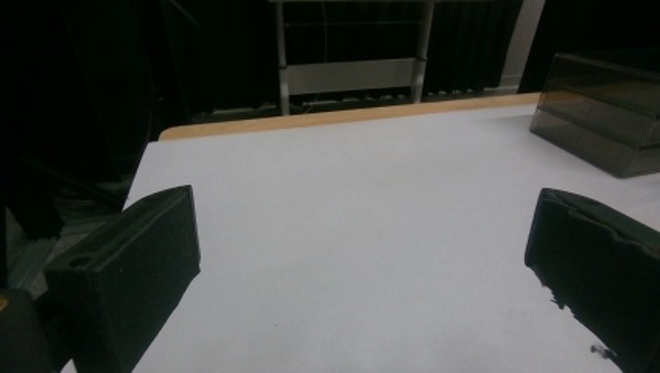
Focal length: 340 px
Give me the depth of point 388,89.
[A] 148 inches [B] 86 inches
B
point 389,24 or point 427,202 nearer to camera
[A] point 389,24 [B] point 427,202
B
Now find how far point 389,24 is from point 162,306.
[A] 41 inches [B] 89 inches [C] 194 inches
B
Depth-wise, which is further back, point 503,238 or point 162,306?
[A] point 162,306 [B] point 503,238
B
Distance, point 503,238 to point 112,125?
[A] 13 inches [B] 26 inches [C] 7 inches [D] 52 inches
D
